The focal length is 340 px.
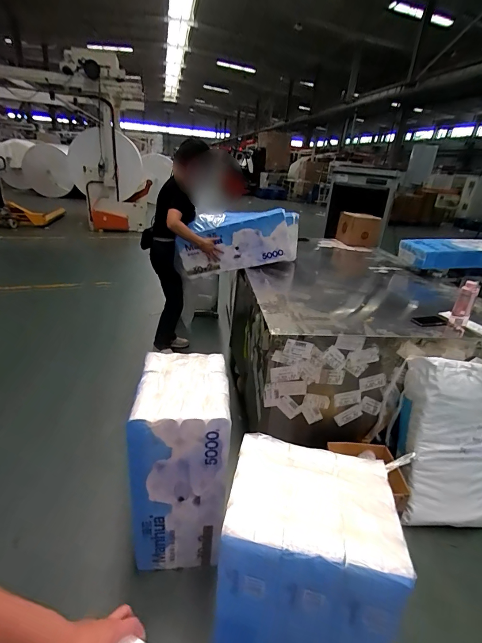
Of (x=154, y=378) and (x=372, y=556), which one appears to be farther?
(x=154, y=378)

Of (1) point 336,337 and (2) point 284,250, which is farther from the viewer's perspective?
(2) point 284,250

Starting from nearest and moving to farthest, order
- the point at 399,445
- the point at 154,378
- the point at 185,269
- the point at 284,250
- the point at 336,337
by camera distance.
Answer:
the point at 154,378 < the point at 336,337 < the point at 399,445 < the point at 284,250 < the point at 185,269

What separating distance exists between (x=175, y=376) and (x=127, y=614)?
75.4cm

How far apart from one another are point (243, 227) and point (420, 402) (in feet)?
4.87

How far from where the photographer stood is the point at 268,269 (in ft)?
9.00

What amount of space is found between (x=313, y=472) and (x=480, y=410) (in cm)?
113.5

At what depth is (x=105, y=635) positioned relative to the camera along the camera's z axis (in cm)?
47.6

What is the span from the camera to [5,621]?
408mm

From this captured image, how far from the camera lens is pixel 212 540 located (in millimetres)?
1275

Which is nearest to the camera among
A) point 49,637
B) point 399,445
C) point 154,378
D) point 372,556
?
point 49,637

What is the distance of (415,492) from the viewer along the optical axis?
5.259 ft

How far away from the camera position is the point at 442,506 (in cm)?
160.4

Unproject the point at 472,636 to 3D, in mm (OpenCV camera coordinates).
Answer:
(895, 1217, 1326)

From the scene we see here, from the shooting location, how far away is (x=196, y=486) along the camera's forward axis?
1.18 metres

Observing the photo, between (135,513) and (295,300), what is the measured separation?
4.050 ft

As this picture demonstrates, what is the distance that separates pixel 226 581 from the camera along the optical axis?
31.07 inches

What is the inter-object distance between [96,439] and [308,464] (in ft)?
6.55

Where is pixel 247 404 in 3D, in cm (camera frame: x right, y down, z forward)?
(4.4, 53.6, 220.5)

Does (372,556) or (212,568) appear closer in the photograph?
(372,556)

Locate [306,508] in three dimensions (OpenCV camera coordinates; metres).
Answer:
(0.149, 0.427, 0.782)

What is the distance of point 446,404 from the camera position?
5.104ft

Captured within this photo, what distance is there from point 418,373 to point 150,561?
1.40m
